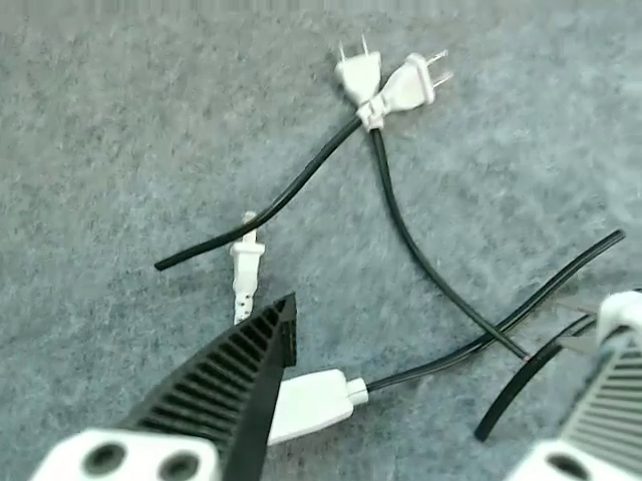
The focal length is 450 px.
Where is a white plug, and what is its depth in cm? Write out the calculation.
Pixel: (408, 89)
Edges: (391, 75), (422, 104)
Size in pixels = sqrt((422 - 391)**2 + (104 - 75)**2) = 42 px
True size ~ 2.0 cm
Distance = focal length * true size / size in pixels = 450 * 2.0 / 42 = 21.4 cm
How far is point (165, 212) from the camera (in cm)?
23.8
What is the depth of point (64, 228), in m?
0.245
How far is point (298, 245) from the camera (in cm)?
22.1
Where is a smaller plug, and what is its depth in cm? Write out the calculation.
Pixel: (357, 72)
Edges: (339, 80), (380, 60)
Size in pixels = sqrt((380 - 339)**2 + (80 - 60)**2) = 46 px
True size ~ 2.3 cm
Distance = focal length * true size / size in pixels = 450 * 2.3 / 46 = 22.5 cm
